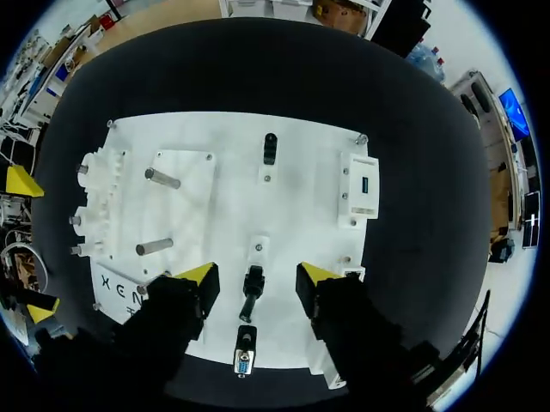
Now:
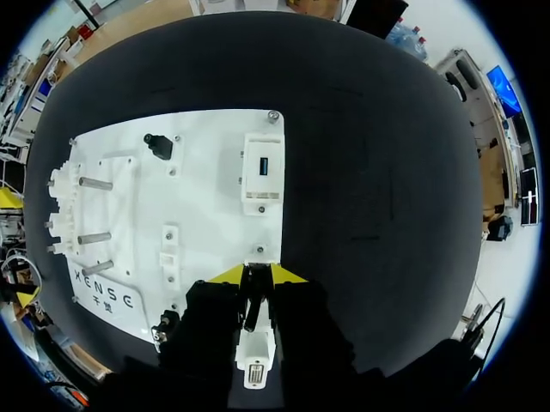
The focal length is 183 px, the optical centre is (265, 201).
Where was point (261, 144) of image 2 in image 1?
[362, 165]
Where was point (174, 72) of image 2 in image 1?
[250, 71]
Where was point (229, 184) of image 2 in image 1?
[324, 197]
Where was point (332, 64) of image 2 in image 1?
[391, 94]
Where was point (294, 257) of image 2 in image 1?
[368, 264]
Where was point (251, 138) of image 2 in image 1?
[354, 158]
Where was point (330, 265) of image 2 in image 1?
[391, 271]
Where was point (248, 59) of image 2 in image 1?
[326, 76]
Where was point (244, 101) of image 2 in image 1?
[330, 118]
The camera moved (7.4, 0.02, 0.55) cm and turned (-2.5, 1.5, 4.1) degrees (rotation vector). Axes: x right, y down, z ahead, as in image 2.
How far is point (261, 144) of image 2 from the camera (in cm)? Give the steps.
Same point in image 1: (362, 165)
Lens distortion: too large to triangulate
Depth ≈ 12.3 cm
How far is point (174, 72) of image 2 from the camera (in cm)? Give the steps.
Same point in image 1: (250, 71)
Lens distortion: too large to triangulate
Depth ≈ 15.4 cm
